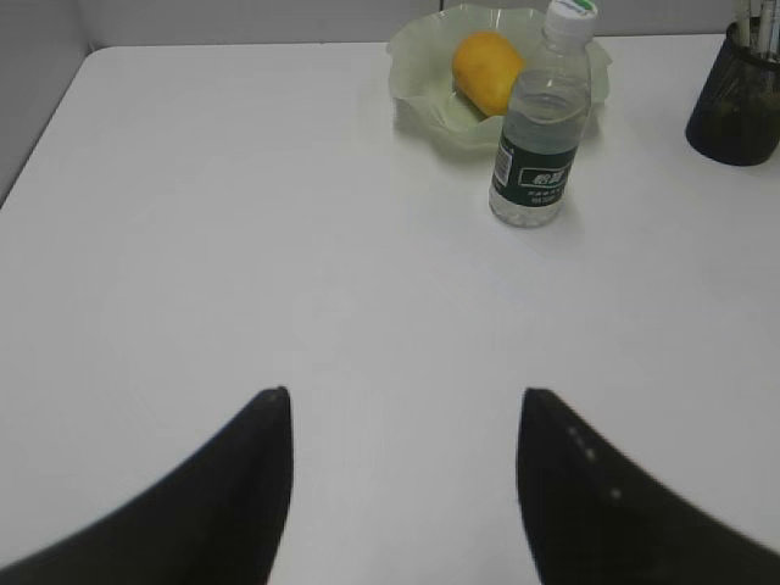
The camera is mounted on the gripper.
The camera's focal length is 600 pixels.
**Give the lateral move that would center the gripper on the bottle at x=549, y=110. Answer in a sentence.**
With respect to the gripper tips, the lateral displacement of the bottle at x=549, y=110 is 10.3 cm to the right.

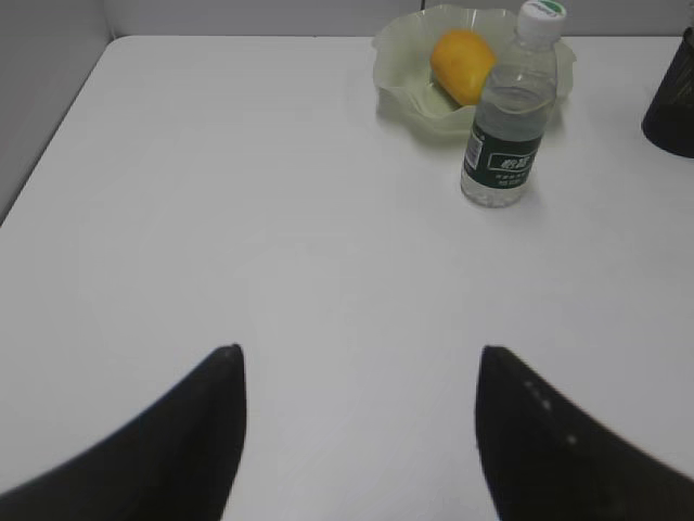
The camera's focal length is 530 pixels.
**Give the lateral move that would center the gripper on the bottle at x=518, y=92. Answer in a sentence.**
With respect to the gripper tips, the lateral displacement of the bottle at x=518, y=92 is 12.3 cm to the right.

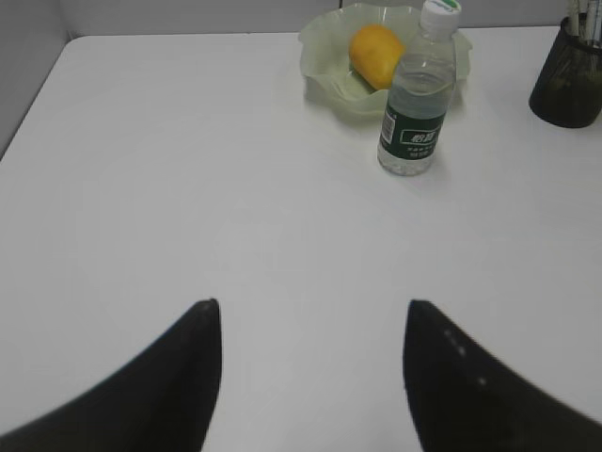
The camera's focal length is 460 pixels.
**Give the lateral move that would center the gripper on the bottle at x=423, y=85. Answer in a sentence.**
With respect to the gripper tips, the lateral displacement of the bottle at x=423, y=85 is 10.3 cm to the right.

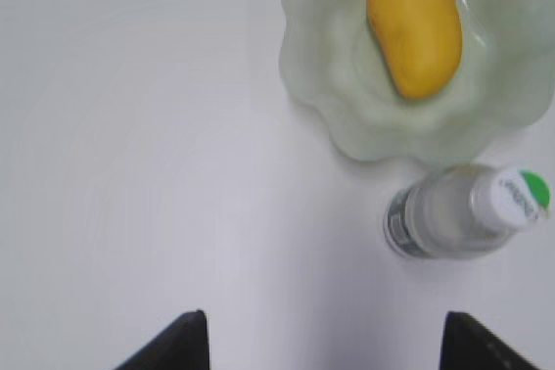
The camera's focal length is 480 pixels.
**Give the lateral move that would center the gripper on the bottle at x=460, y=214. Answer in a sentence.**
With respect to the gripper tips, the lateral displacement of the bottle at x=460, y=214 is 7.3 cm to the right.

